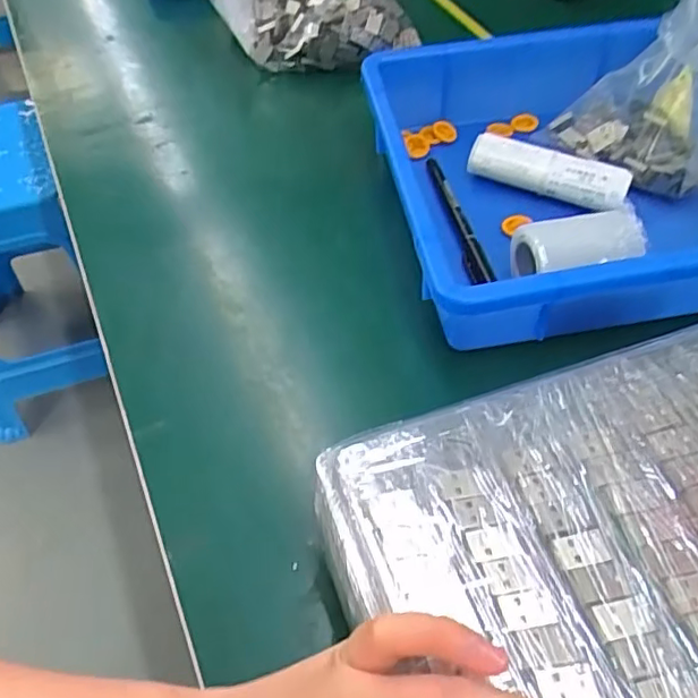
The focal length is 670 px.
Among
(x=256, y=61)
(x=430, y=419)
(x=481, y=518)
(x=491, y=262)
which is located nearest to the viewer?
(x=481, y=518)

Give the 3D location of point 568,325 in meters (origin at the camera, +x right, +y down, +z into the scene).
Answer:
(0.124, -0.013, 0.375)

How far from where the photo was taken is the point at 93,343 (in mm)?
1139

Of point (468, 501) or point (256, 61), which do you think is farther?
point (256, 61)

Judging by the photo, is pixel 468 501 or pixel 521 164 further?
pixel 521 164

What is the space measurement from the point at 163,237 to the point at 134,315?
0.231ft

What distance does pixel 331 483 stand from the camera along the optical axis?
0.844 feet

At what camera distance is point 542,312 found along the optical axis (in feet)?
1.166

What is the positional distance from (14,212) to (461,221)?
31.55 inches

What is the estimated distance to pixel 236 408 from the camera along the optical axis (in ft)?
1.234

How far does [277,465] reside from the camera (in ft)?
1.158

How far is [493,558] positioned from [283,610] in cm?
11.8

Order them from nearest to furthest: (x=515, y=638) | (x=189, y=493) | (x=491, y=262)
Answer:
(x=515, y=638)
(x=189, y=493)
(x=491, y=262)

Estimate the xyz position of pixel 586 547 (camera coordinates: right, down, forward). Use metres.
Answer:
(0.084, 0.070, 0.235)

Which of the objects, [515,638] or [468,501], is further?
[468,501]

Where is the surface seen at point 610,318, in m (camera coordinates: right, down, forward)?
(0.146, -0.017, 0.373)

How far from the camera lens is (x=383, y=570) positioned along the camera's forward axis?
0.774 ft

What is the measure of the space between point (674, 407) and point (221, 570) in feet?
0.704

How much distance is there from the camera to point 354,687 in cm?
20.9

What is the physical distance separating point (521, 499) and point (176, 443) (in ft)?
0.651

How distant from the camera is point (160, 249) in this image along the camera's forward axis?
1.518ft

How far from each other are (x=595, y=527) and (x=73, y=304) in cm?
147.0

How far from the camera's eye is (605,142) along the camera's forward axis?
1.514 ft
